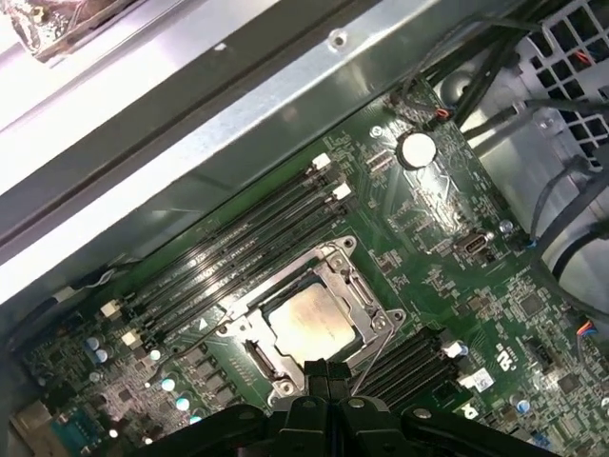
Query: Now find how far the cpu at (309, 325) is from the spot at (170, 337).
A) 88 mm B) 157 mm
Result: A)
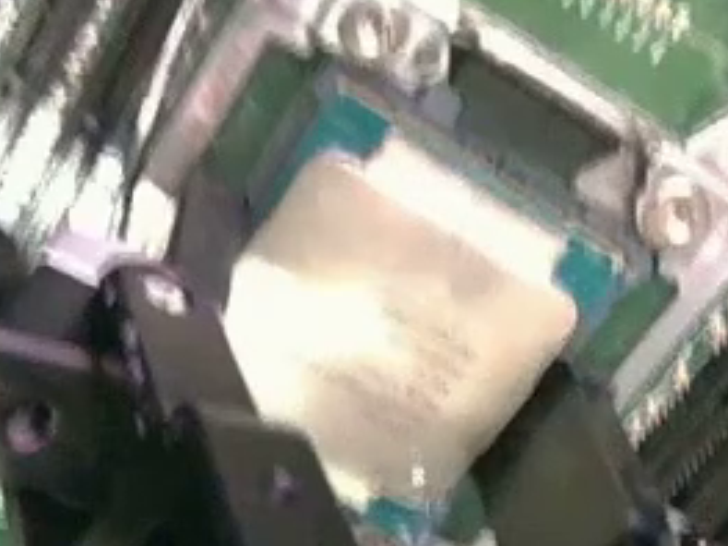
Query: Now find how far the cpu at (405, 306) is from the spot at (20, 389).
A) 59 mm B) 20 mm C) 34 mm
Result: A)
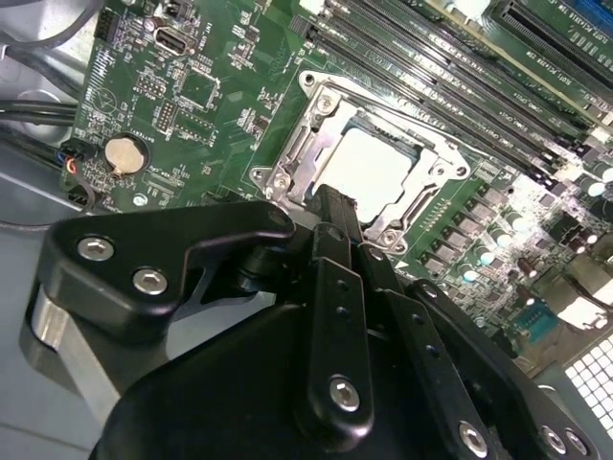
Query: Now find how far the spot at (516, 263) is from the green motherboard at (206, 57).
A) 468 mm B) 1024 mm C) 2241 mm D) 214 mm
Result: D)
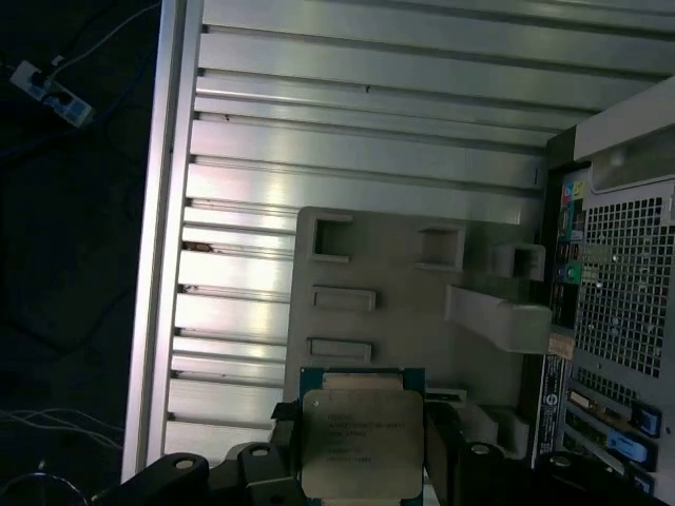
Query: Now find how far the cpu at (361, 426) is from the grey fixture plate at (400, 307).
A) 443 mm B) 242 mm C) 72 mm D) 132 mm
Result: B)
